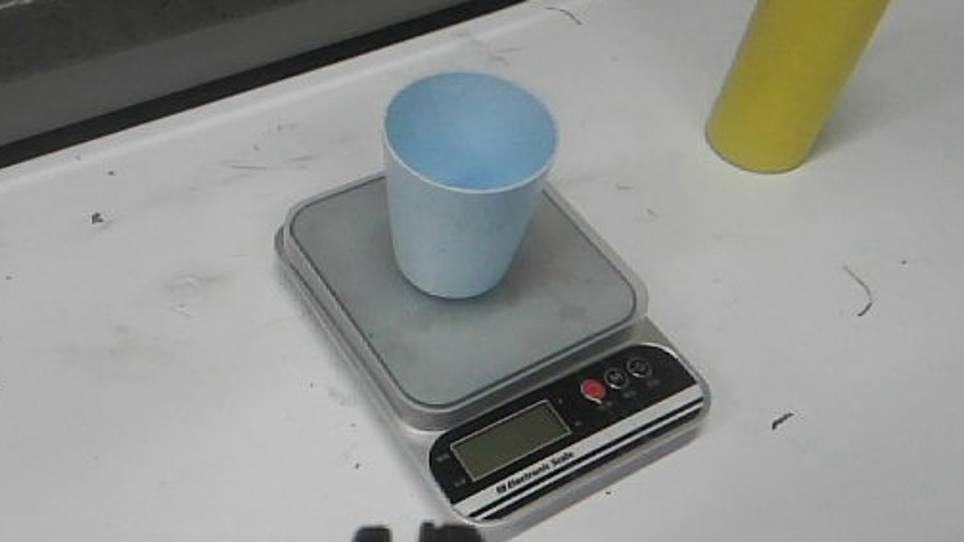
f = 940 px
Input: What gripper opening do I need for the cup at (468, 135), in cm? Answer in JSON.
Output: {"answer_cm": 6.4}
Input: Let me know the length of the cup at (468, 135). Answer in cm. Answer in JSON.
Output: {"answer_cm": 9.8}
Input: What's the depth to the scale, in cm? Answer in JSON.
Output: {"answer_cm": 43.7}
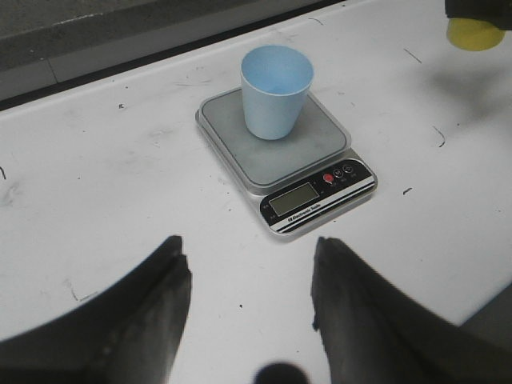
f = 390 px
Input: What's the depth to the scale, in cm? Answer in JSON.
Output: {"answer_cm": 43.8}
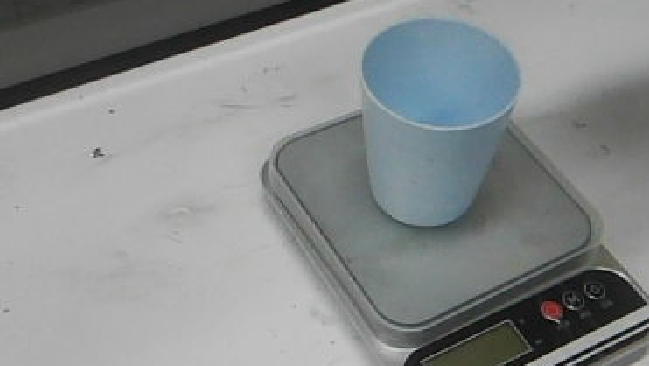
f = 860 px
Input: What's the depth to the scale, in cm? Answer in JSON.
Output: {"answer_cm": 43.6}
